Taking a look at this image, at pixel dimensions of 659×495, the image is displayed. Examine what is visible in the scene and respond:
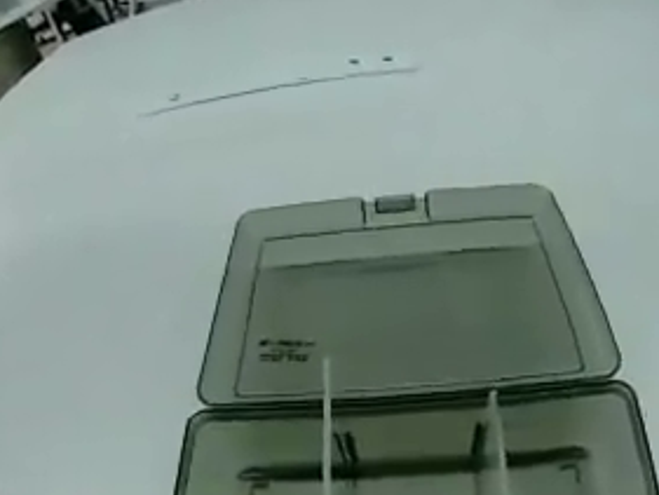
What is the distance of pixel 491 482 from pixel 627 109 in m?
0.35

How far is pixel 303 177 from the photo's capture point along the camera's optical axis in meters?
0.35

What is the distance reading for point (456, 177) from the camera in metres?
0.32

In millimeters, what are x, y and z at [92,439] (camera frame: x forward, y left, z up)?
(219, 122, -96)

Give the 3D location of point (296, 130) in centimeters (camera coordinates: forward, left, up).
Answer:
(40.6, 2.6, 9.8)

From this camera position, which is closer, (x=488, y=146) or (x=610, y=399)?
(x=610, y=399)

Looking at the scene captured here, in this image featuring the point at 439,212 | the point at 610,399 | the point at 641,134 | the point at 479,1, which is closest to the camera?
the point at 610,399

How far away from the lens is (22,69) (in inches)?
134.42

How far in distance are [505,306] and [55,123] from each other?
606 millimetres

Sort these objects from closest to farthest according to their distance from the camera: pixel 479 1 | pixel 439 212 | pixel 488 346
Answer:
pixel 488 346, pixel 439 212, pixel 479 1

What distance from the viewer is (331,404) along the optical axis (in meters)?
0.17

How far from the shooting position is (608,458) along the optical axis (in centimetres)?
15.4

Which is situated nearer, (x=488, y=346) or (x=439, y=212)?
(x=488, y=346)

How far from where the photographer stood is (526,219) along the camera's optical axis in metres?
0.24

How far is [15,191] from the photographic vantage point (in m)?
0.45

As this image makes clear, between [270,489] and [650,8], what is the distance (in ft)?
2.76

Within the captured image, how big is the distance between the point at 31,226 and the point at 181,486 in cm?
33.9

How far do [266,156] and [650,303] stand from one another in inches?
11.35

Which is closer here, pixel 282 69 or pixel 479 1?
pixel 282 69

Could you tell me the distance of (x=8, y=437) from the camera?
0.742 feet

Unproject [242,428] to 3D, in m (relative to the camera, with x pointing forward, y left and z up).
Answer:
(0.174, 0.032, -0.067)

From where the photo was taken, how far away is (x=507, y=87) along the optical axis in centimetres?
41.2

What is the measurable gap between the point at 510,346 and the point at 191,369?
156 millimetres
